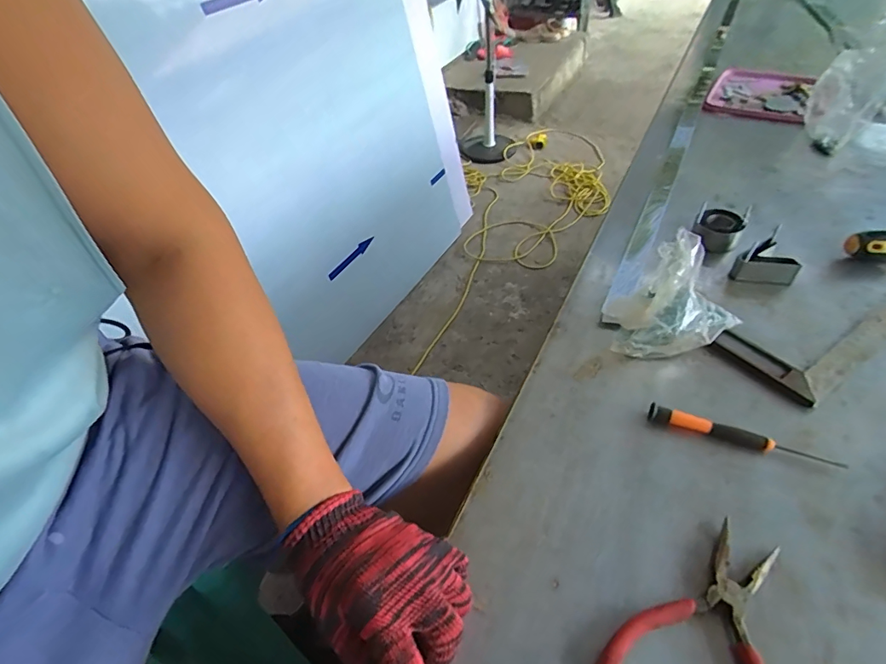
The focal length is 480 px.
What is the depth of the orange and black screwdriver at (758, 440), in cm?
40.3
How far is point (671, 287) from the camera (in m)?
0.44
